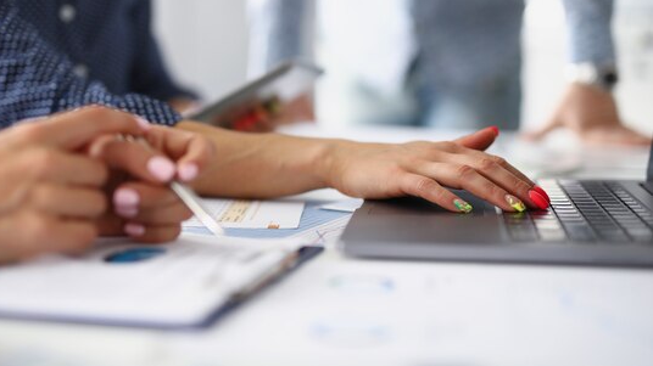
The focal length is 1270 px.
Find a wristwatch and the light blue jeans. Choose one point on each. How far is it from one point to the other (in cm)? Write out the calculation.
Wristwatch: at (593, 74), depth: about 170.8 cm
Light blue jeans: at (420, 102), depth: about 191.0 cm
Gap across the image: about 21.3 cm
Depth gap = 191.0 - 170.8 = 20.2 cm
Total distance = sqrt(gap across the image^2 + depth gap^2) = sqrt(21.3^2 + 20.2^2) = 29.4 cm
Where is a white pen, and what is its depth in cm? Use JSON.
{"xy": [187, 196], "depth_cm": 101.4}
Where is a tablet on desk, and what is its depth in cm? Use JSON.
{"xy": [261, 97], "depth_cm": 152.2}
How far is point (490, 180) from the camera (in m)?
1.107
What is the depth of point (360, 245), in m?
0.987
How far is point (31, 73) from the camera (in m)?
1.206
